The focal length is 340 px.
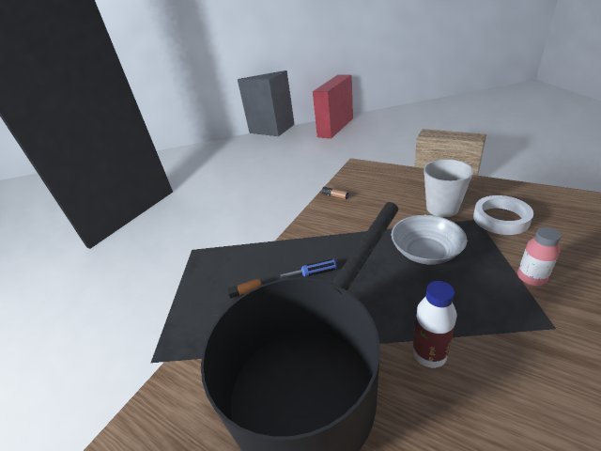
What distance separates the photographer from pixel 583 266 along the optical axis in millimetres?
566

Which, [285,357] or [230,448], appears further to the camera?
[285,357]

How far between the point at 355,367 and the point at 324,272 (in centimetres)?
19.1

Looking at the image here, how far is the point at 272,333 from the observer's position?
0.52 metres

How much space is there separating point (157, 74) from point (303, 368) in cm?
261.3

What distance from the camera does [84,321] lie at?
1.42 meters

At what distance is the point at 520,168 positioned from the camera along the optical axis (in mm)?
1921

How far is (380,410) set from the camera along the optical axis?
0.43 meters

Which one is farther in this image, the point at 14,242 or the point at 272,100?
the point at 272,100

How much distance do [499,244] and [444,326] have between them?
30.5 centimetres

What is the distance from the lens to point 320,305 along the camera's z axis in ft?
1.59

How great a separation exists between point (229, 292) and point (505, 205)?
0.57m

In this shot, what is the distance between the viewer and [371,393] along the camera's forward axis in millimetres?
348

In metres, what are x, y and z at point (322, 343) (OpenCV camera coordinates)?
(0.033, 0.174, 0.508)

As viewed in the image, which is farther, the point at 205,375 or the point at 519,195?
the point at 519,195

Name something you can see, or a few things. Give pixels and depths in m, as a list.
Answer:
- bowl (428, 239): 0.658 m
- pot (298, 361): 0.490 m
- cup (446, 192): 0.666 m
- bottle (540, 256): 0.515 m

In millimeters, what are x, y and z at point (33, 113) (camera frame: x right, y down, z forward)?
(-1150, -483, 1481)

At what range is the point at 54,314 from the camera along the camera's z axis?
4.847 ft
